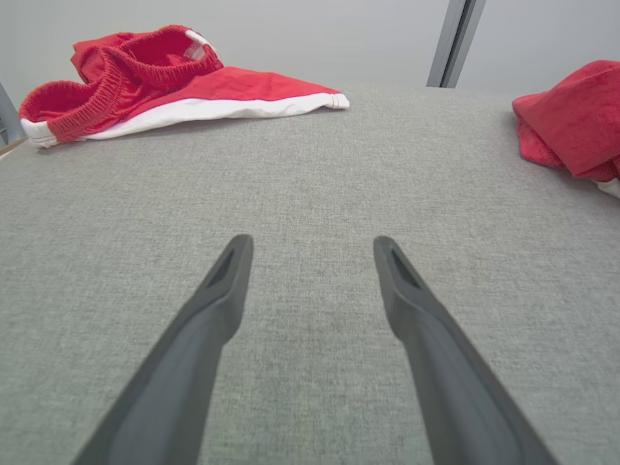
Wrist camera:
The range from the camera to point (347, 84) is 36 cm.
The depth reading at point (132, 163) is 24 cm.
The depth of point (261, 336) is 15 cm.
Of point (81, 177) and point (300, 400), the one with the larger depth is point (81, 177).
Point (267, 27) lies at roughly 61 cm from the camera.
